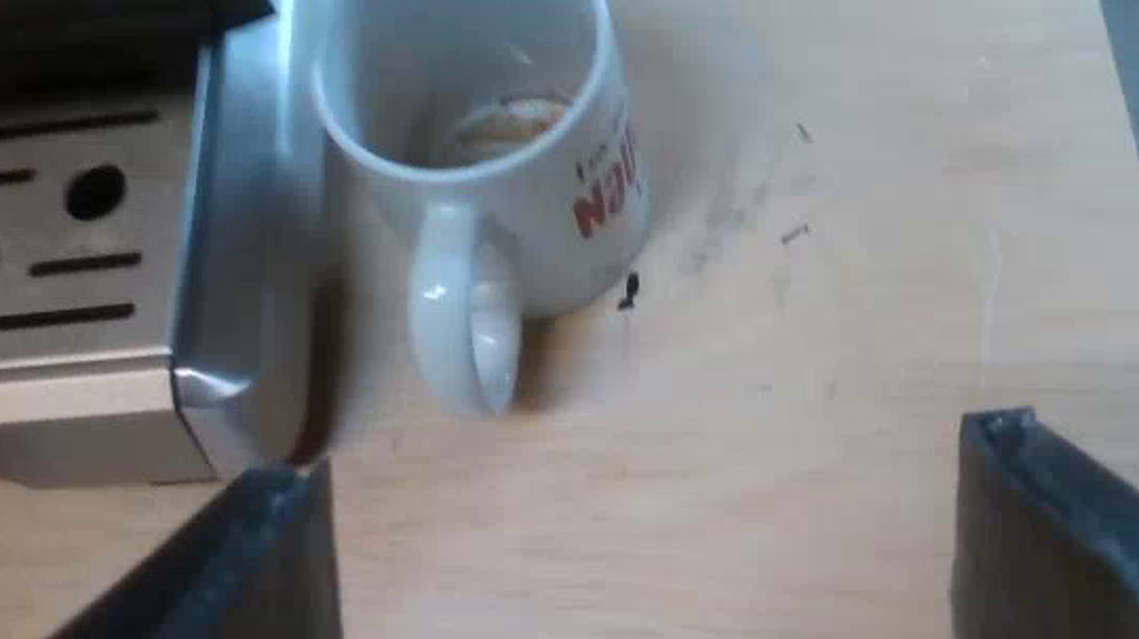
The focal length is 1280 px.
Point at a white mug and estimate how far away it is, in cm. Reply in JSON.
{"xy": [467, 70], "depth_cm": 40.1}
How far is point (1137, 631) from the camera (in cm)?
8.2
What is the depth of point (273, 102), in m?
0.40
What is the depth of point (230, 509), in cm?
10.0
